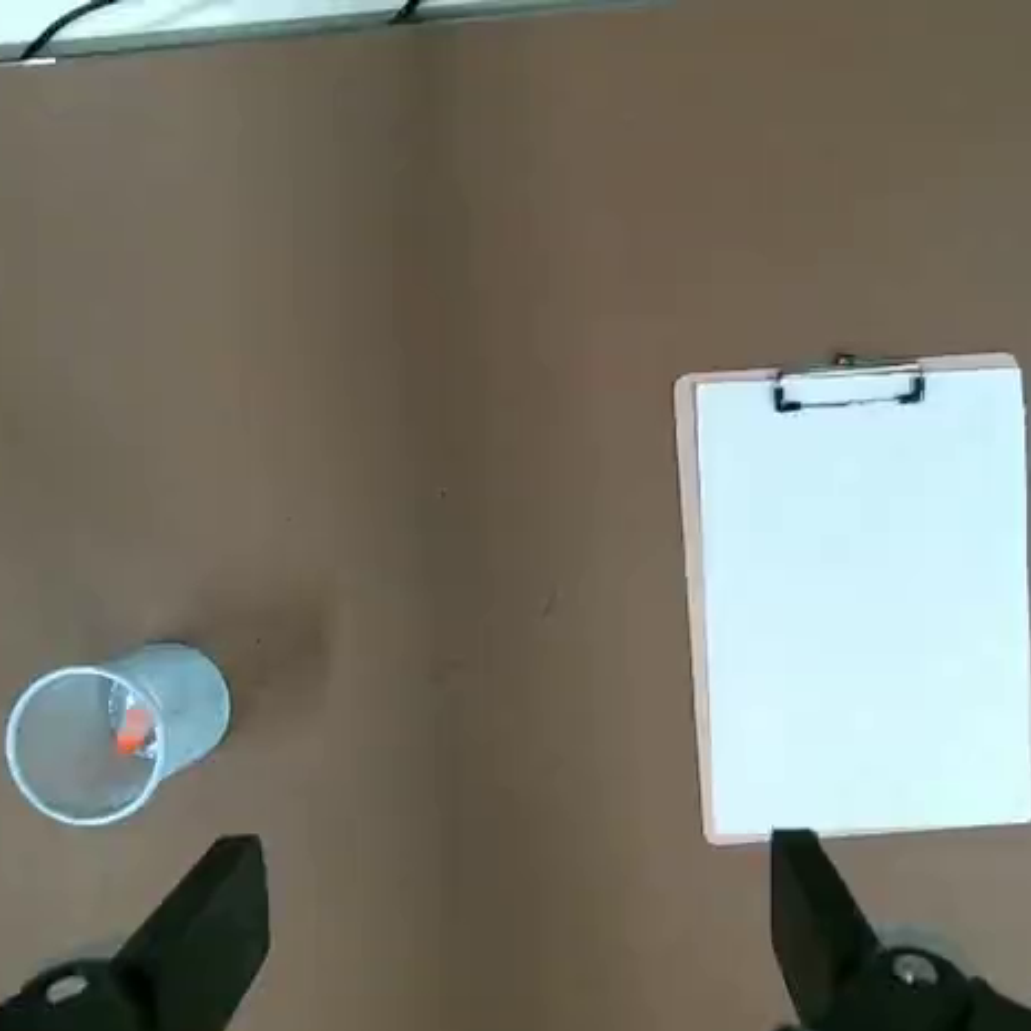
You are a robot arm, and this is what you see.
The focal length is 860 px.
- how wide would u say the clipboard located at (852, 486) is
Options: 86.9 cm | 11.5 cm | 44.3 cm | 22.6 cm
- 22.6 cm
